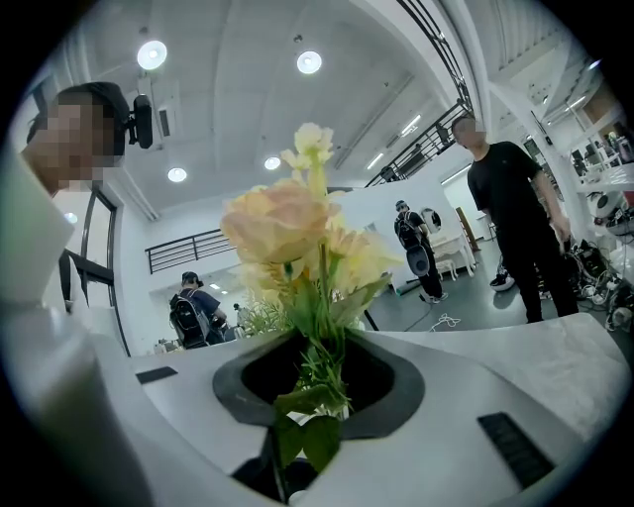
### How far is the spot at (291,131) away from the spot at (360,163)? Measure in m. Reply in plain English.
distance from the spot at (291,131) to the spot at (360,163) is roughly 4.42 m

### How far is the spot at (356,196) from me, looking through this camera? Measure in m. Reply in plain English.
The depth of the spot at (356,196) is 4.09 m.

### how far apart the spot at (192,167) and the spot at (338,164)
Measure in m. Reply in plain English.
A string stretched from the spot at (192,167) to the spot at (338,164) would measure 6.34 m.

### depth of the spot at (338,164)
Measure in m. Reply in plain English.
Along the camera's viewing axis, the spot at (338,164) is 6.89 m out.

### Where along the depth axis is the spot at (291,131), counting from the camera? Measure in m. Reply in plain English.
In this image, the depth of the spot at (291,131) is roughly 4.16 m.

### Estimate the camera's range to the spot at (360,163). Measure in m. Reply in plain English.
The camera's distance to the spot at (360,163) comes out to 7.22 m.

### What's the distance to the spot at (332,171) from the camera position? Measure in m. Reply in plain English.
The spot at (332,171) appears at a camera distance of 7.11 m.

### Compare the spot at (376,135) with the spot at (192,167): which one is closer to the camera? Reply in plain English.
From the camera's viewpoint, the closer of the spot at (376,135) and the spot at (192,167) is the spot at (192,167).

